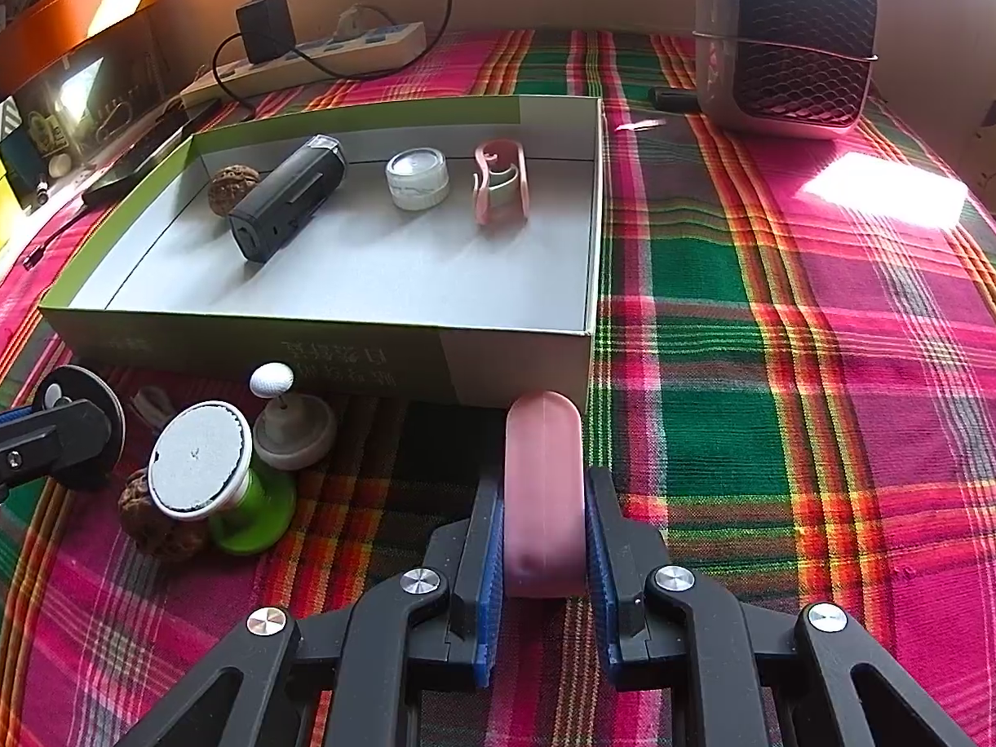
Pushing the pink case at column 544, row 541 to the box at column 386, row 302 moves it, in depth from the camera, farther
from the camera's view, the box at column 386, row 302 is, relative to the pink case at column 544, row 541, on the left.
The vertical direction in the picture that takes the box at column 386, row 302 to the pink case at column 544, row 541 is down.
